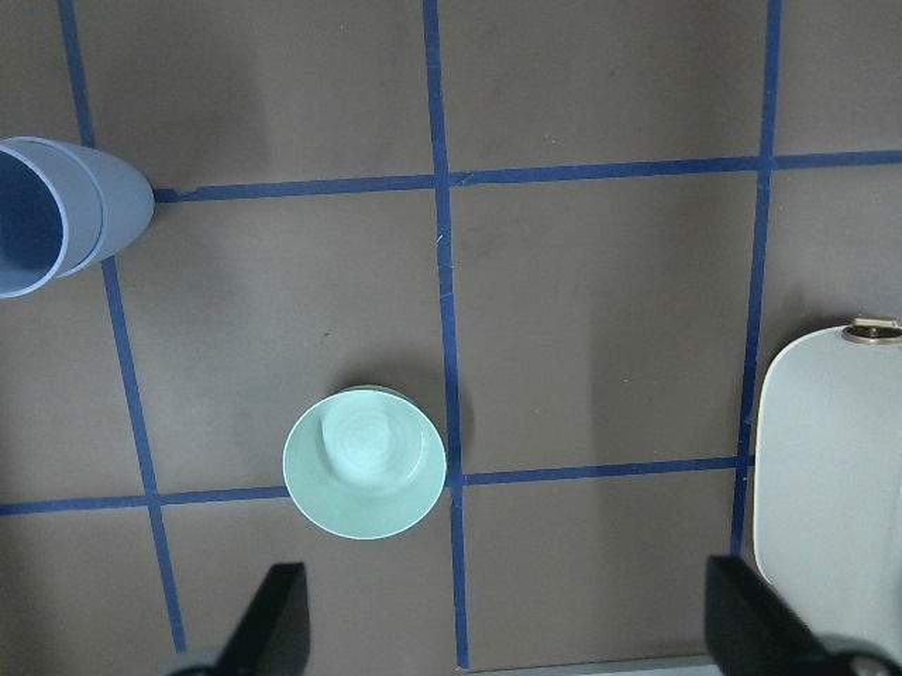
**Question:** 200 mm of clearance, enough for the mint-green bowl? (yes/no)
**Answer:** Yes

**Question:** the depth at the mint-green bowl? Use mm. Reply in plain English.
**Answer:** Relative to the camera, the mint-green bowl sits at a depth of 522 mm.

